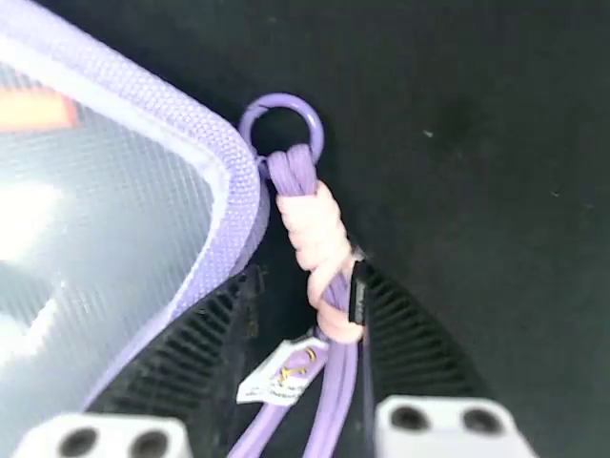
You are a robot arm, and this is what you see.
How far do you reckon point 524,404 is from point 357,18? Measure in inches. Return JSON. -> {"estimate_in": 6.8}
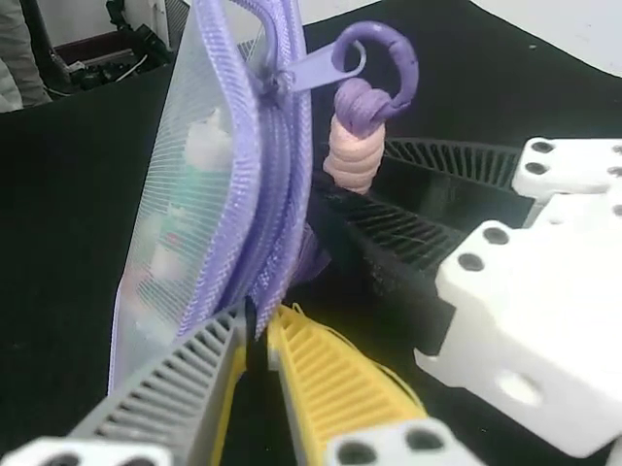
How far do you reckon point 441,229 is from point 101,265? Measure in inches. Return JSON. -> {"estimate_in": 9.8}
